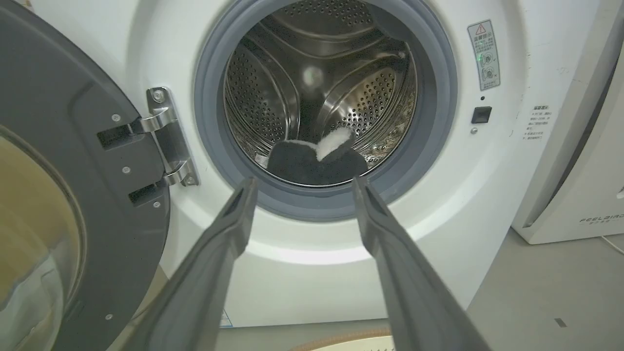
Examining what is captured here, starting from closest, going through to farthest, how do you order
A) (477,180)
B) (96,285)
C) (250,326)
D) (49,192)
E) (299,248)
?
(49,192), (96,285), (477,180), (299,248), (250,326)

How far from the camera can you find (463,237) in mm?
399

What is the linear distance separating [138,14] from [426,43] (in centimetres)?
31.2

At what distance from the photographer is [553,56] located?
0.259 metres

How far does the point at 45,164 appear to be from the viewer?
0.209m

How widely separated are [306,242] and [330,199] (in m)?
0.087

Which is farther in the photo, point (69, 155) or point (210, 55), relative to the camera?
point (210, 55)

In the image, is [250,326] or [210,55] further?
[250,326]

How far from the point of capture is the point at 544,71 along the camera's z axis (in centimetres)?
26.7

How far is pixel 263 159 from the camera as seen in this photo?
0.450m

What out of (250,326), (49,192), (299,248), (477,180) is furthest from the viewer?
(250,326)

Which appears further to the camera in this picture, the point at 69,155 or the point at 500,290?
the point at 500,290

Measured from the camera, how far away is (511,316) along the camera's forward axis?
1.744 feet

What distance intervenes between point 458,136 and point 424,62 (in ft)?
0.374

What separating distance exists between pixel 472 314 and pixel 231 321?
1.825 ft

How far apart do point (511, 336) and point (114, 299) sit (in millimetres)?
747

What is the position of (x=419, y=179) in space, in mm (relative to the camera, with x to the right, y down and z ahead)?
(166, 15, 360)

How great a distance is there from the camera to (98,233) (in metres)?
0.254

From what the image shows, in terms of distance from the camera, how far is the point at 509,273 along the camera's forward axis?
2.062 feet

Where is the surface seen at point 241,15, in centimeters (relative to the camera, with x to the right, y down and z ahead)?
(-7.3, -16.5, 25.2)

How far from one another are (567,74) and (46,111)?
0.553 m

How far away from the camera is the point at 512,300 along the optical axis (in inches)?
22.26

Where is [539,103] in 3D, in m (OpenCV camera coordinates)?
(0.290, -0.083, 0.286)
